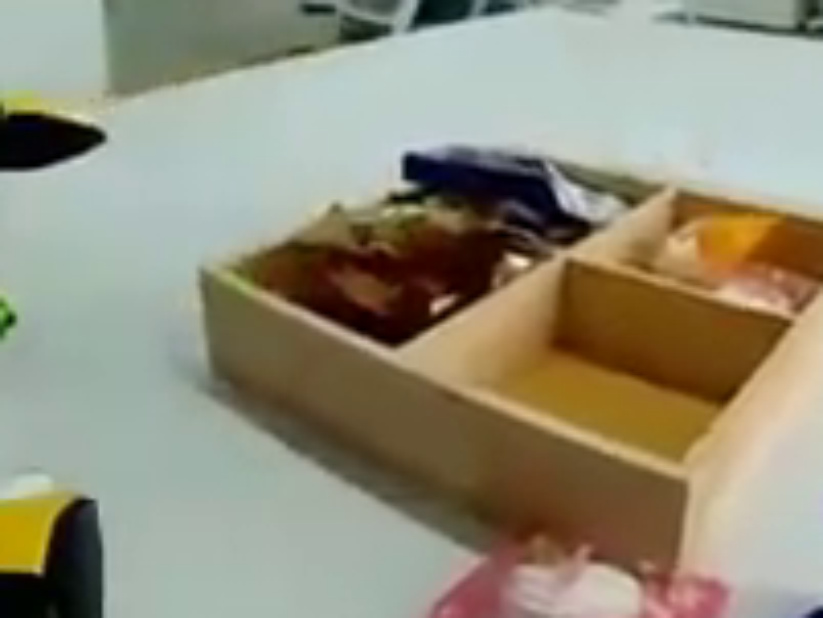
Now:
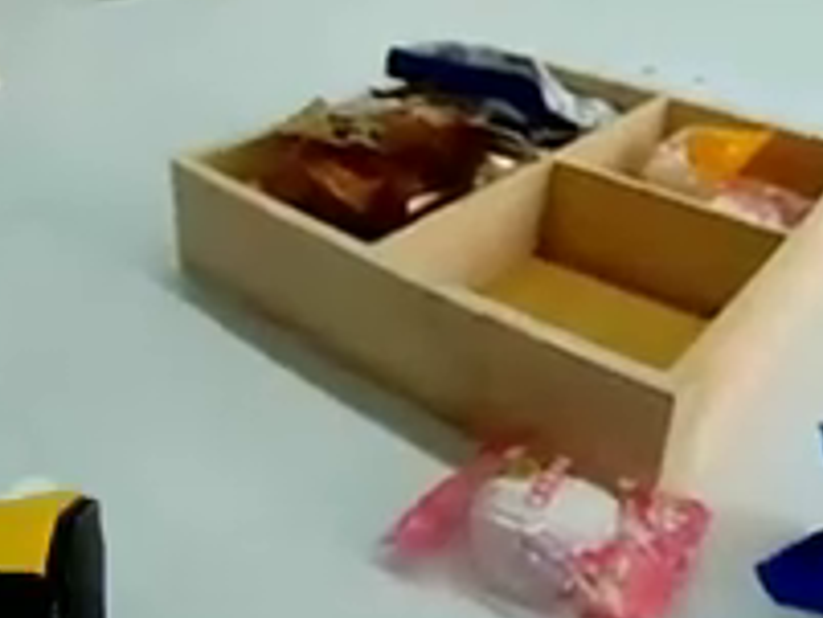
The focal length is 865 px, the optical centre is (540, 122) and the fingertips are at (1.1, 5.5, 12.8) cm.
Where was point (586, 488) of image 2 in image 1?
[608, 572]
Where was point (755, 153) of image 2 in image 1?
[762, 239]
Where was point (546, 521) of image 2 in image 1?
[571, 604]
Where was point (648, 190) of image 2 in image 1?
[658, 283]
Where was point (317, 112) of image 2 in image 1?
[337, 220]
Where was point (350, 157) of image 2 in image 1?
[371, 264]
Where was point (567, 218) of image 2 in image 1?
[582, 314]
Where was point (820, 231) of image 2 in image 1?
out of view
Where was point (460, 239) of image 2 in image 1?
[480, 340]
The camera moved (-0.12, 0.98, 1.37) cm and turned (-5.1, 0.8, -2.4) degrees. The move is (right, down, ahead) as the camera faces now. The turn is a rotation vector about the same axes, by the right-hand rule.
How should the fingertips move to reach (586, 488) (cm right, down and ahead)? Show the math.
Match in image 1: (608, 572)
Lens distortion: too large to triangulate
Estimated depth ≈ 20.0 cm
Right of the camera ≈ 1.1 cm
Down from the camera ≈ 9.1 cm
Offset = (right, down, depth) − fingertips = (1.1, 9.1, 20.0) − (1.1, 5.5, 12.8) = (0.0, 3.6, 7.2) cm
Between the fingers? no
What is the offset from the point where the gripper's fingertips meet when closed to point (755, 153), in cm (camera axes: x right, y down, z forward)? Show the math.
Match in image 1: (762, 239)
Lens distortion: too large to triangulate
Estimated depth ≈ 36.5 cm
Right of the camera ≈ 9.3 cm
Down from the camera ≈ 1.4 cm
Offset = (right, down, depth) − fingertips = (9.3, 1.4, 36.5) − (1.1, 5.5, 12.8) = (8.2, -4.1, 23.7) cm
Between the fingers? no
